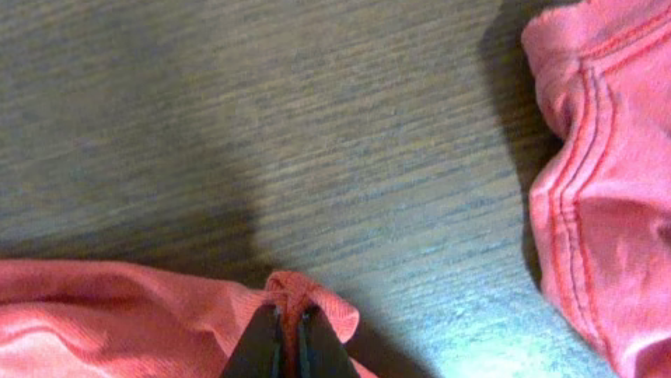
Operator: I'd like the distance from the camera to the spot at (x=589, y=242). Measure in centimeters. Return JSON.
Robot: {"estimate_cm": 13.5}
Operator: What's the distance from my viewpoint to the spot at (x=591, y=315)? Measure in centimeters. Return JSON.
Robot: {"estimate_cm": 13.7}
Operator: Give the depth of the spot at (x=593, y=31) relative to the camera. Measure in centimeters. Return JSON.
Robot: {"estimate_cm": 13.8}
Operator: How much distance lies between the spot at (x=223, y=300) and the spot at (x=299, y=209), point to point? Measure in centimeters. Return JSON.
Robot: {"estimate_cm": 3.4}
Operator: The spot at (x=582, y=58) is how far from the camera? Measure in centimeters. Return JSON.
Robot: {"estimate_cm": 12.4}
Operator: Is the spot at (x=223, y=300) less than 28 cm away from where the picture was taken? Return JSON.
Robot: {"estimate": true}
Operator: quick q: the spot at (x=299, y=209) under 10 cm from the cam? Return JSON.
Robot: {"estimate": false}
